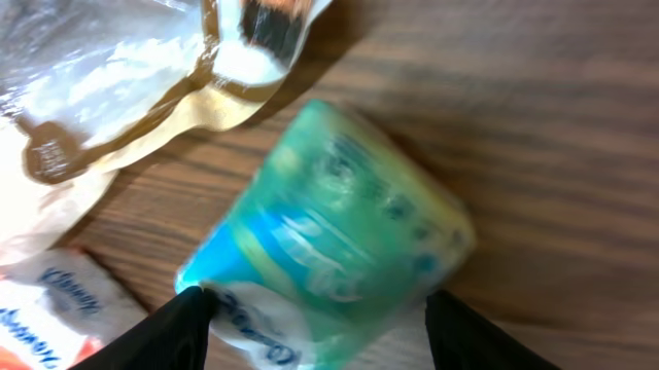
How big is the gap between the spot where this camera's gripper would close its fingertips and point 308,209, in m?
0.03

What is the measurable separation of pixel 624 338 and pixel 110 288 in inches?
6.91

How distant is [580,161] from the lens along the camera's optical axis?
0.09 m

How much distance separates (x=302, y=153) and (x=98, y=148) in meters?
0.07

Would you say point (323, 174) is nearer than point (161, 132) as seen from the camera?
Yes

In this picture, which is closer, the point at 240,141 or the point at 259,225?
the point at 259,225

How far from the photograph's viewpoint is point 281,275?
0.09 meters

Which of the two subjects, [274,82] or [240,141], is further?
[240,141]

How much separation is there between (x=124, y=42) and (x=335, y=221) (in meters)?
0.08

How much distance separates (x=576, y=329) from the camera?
0.318 ft

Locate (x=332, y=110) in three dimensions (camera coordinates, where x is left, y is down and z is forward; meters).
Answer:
(-0.001, -0.019, 0.086)

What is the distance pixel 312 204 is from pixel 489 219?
0.177 feet

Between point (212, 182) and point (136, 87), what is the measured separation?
0.126 feet

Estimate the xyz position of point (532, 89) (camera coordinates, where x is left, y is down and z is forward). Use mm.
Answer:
(-56, -25, 90)

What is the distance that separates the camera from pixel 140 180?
0.419 feet

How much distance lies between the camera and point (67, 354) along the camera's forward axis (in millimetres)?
111

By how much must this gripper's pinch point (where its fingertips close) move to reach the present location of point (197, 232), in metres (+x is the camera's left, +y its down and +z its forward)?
(0.048, -0.016, 0.030)

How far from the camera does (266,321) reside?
91mm

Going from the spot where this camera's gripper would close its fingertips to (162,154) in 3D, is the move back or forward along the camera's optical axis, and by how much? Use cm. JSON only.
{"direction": "forward", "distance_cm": 2.8}

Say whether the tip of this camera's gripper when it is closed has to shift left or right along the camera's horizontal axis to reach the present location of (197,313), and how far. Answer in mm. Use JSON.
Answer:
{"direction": "left", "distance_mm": 34}

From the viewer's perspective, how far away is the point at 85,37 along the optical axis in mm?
97

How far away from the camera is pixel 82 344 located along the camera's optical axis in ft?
0.37

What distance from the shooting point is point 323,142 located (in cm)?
8.2

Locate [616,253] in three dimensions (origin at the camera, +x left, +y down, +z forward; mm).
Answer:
(-80, 19, 91)
